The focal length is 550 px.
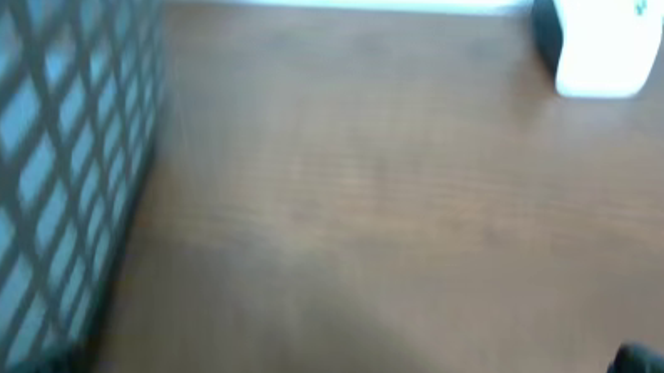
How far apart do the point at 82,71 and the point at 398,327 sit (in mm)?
209

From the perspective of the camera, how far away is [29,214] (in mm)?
187

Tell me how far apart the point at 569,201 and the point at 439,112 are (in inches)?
5.09

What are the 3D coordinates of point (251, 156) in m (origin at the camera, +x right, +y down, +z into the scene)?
(-0.060, -0.023, 0.410)

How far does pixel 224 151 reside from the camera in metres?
0.414

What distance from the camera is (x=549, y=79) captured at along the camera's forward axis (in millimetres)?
501

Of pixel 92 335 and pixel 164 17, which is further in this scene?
pixel 164 17

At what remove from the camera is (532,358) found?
30.1 cm

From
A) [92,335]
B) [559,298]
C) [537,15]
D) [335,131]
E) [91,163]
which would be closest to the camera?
[91,163]

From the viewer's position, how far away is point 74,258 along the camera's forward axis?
0.782 ft

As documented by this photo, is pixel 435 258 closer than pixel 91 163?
No

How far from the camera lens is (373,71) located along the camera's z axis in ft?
1.635

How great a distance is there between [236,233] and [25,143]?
189 mm

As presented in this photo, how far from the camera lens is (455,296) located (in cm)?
32.8

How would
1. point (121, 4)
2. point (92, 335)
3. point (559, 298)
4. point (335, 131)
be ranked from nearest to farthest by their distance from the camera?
point (121, 4) < point (92, 335) < point (559, 298) < point (335, 131)

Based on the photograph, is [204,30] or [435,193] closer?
[435,193]

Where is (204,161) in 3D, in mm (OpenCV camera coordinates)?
(-94, -19, 406)

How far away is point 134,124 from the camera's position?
32.0cm

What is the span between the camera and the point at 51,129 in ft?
0.644

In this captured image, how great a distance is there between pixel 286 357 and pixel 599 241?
0.731 feet

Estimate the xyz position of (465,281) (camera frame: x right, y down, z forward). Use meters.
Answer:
(0.083, 0.059, 0.336)

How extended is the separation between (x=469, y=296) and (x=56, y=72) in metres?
0.249

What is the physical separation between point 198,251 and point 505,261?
0.197 metres
